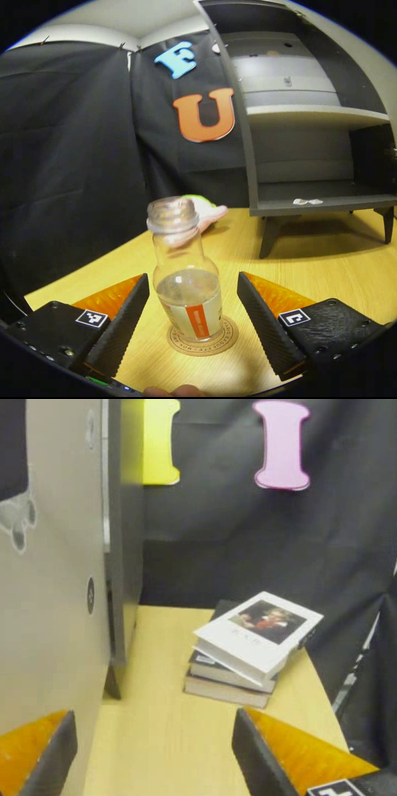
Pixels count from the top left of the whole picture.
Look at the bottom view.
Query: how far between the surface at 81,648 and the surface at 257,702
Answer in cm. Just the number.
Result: 34.0
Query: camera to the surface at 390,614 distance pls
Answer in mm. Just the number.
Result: 865
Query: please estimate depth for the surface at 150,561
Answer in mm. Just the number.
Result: 809
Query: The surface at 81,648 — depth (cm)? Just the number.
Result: 26.7
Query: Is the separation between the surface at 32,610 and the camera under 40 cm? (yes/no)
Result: yes
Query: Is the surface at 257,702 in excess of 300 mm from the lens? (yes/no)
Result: yes
